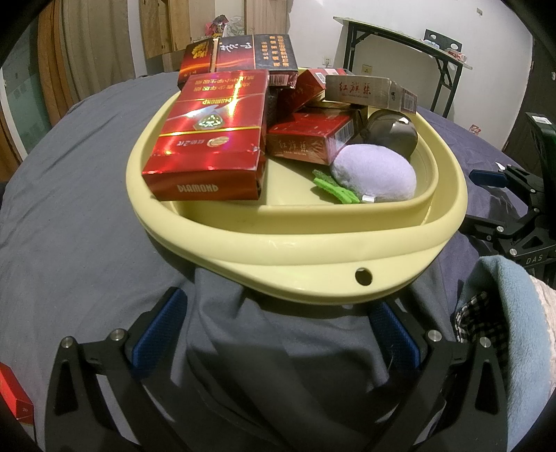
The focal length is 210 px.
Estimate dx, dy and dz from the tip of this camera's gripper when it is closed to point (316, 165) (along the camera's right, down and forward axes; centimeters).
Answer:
(3.3, -8.7, 3.6)

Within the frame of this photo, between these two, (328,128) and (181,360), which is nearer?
(181,360)

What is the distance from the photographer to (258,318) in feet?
0.309

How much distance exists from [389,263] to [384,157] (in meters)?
0.080

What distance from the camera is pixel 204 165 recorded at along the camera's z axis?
0.288ft

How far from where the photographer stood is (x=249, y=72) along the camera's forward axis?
0.383ft

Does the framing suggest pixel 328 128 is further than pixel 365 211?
Yes

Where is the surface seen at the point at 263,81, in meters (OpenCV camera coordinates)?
(-0.008, -0.093, 0.112)

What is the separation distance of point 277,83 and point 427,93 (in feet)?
7.829

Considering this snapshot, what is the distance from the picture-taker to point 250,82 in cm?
11.2

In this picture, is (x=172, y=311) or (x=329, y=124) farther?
(x=329, y=124)

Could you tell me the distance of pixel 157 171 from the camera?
86 mm

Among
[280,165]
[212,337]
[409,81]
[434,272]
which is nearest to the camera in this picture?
[212,337]

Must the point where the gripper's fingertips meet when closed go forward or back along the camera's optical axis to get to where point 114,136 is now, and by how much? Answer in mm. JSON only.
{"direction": "forward", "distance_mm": 71}

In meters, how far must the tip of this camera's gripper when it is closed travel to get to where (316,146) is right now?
0.097

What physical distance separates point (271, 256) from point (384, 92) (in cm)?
13.5

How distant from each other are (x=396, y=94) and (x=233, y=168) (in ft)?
0.429

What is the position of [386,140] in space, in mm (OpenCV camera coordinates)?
(81, -65, 132)

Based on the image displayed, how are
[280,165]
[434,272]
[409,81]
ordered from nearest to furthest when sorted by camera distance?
[434,272] < [280,165] < [409,81]

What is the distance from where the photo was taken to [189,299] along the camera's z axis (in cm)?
10.8

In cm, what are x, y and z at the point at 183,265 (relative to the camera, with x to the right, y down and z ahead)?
(-5.5, 2.1, 11.8)

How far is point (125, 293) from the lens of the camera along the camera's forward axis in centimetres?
10.2

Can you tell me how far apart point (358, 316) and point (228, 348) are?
0.225 feet

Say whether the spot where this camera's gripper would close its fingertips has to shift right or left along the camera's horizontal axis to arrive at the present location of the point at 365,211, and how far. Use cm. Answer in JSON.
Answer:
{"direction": "right", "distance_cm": 4.5}

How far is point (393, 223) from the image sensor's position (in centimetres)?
10.8

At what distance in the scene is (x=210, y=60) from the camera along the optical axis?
124 mm

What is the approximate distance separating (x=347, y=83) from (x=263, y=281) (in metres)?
0.155
